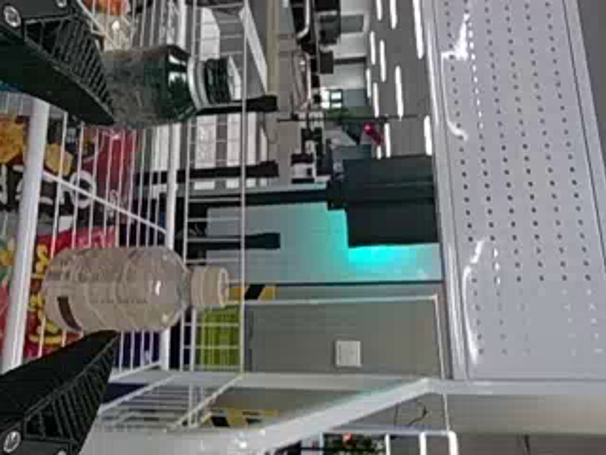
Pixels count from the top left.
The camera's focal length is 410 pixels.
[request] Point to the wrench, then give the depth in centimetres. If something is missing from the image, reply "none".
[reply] none
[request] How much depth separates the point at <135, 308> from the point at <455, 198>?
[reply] 23.1 centimetres.
